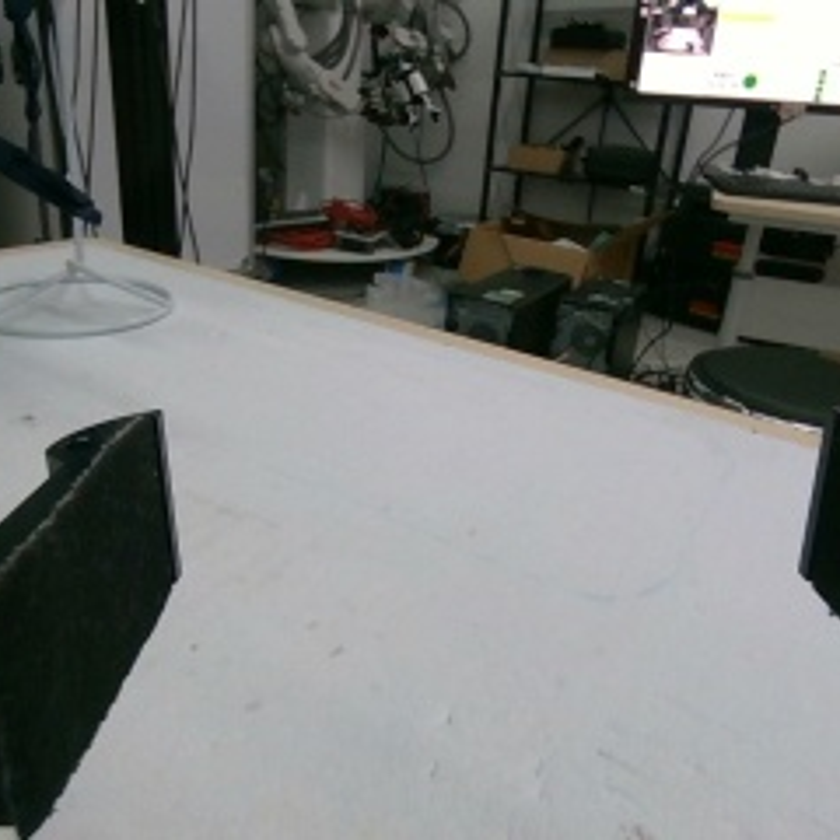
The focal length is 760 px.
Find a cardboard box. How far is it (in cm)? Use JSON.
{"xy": [593, 253], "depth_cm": 253.6}
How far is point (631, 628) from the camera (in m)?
0.262
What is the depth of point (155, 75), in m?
1.303
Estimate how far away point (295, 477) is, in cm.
33.9
